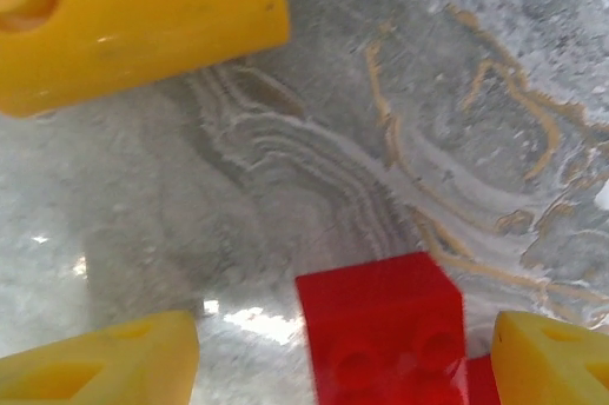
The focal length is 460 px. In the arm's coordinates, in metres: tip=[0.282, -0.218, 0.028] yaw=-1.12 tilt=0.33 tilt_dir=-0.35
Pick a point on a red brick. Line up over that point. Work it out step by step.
Red brick: pixel (384, 351)
Where the gripper would land: (344, 336)
Gap right in the picture ≈ 0.007 m
Gap up in the picture ≈ 0.000 m
Picture right, in the arm's axes = (cos(yaw), sin(yaw)) = (cos(-1.12), sin(-1.12)) = (0.436, -0.900)
Picture up, in the arm's axes = (-sin(yaw), cos(yaw)) = (0.900, 0.436)
Move = gap right × picture right + gap up × picture up = 0.007 × (0.436, -0.900) + 0.000 × (0.900, 0.436) = (0.003, -0.006) m
Goal = tip + move = (0.282, -0.218) + (0.003, -0.006) = (0.285, -0.224) m
Length of the move = √(0.003² + (-0.006)²) = 0.007 m
Lined up before moving (within 0.02 m)? 0.007 < 0.02, so yes
